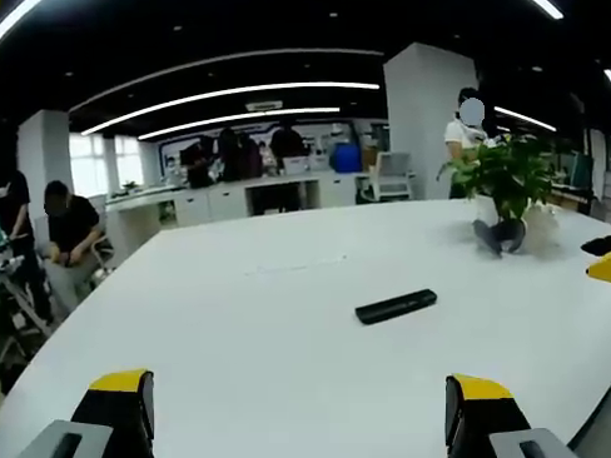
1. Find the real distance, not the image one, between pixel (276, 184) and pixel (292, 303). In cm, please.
~234.0 cm
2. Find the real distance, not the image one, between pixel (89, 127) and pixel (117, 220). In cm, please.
~226.9 cm
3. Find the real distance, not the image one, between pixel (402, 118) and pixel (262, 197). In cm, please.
~194.4 cm
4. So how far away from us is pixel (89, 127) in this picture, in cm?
~299.0 cm
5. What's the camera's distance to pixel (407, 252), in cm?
~63.8 cm
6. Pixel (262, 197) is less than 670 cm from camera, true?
Yes
